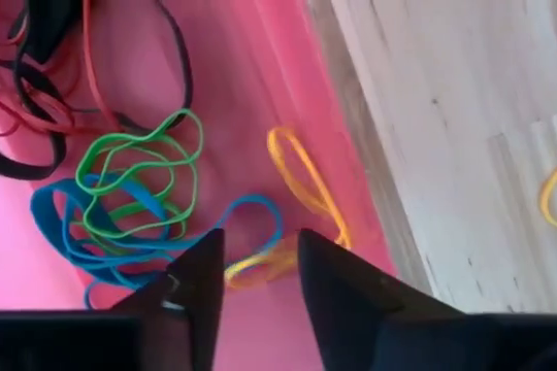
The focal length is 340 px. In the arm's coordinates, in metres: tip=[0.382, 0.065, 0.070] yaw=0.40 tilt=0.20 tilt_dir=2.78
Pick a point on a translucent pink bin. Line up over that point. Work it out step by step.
Translucent pink bin: at (263, 89)
Going straight down, the gripper lands at: (277, 192)
Error right in the picture ≈ -0.009 m
Error up in the picture ≈ 0.056 m
Picture right, in the arm's axes = (cos(yaw), sin(yaw)) = (cos(0.40), sin(0.40)) = (0.921, 0.389)
Picture up, in the arm's axes = (-sin(yaw), cos(yaw)) = (-0.389, 0.921)
Move = error right × picture right + error up × picture up = -0.009 × (0.921, 0.389) + 0.056 × (-0.389, 0.921) = (-0.030, 0.048) m
Goal = tip + move = (0.382, 0.065) + (-0.030, 0.048) = (0.352, 0.113) m
Distance to move = √((-0.030)² + 0.048²) = 0.057 m
Lined up before the move (within 0.02 m)? 0.057 ≥ 0.02, so no
